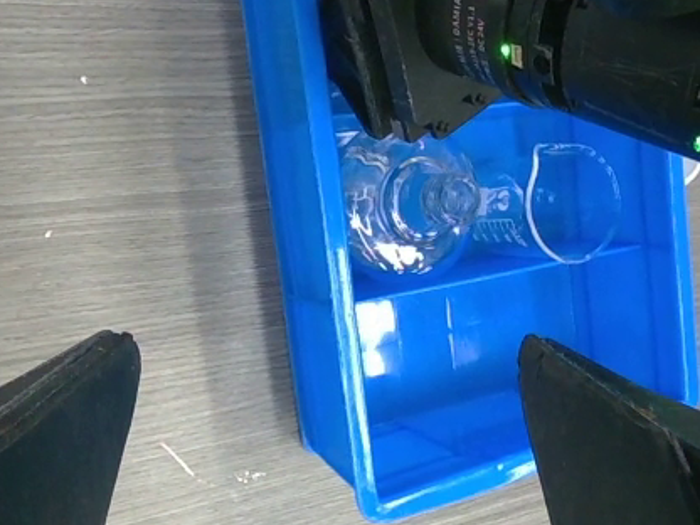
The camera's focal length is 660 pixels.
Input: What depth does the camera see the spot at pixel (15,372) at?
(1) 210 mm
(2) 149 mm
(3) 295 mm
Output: 3
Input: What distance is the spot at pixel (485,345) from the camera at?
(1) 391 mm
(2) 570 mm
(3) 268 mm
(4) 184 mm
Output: 1
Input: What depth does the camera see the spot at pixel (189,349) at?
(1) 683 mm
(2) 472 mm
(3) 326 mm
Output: 3
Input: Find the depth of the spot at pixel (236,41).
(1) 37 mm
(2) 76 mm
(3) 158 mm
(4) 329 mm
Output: 4
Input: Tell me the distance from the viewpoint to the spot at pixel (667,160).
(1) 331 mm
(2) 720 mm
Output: 1
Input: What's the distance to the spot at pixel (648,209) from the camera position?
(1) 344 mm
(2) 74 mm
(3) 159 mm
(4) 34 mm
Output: 1
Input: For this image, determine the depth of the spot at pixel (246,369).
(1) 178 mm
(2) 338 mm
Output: 2
